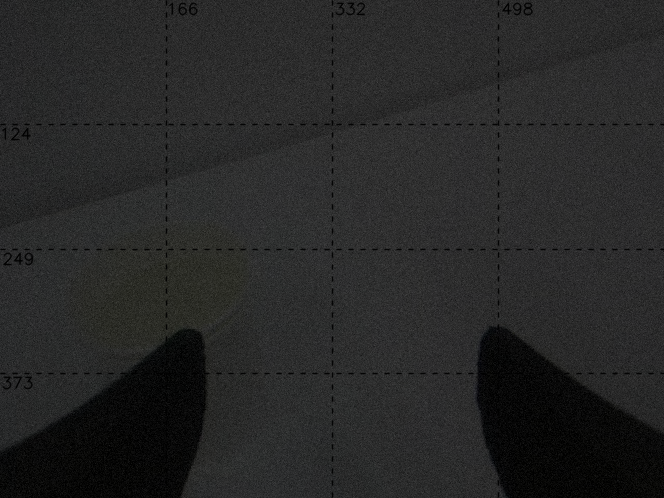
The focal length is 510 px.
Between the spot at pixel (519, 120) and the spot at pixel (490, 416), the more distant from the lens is the spot at pixel (519, 120).
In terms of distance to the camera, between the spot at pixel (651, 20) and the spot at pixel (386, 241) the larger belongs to the spot at pixel (651, 20).
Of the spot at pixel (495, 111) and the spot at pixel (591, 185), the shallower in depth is the spot at pixel (591, 185).
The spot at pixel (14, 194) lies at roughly 396mm from the camera.
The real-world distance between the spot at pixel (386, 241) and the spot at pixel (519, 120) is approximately 210mm.
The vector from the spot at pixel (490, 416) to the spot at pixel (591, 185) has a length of 309mm.
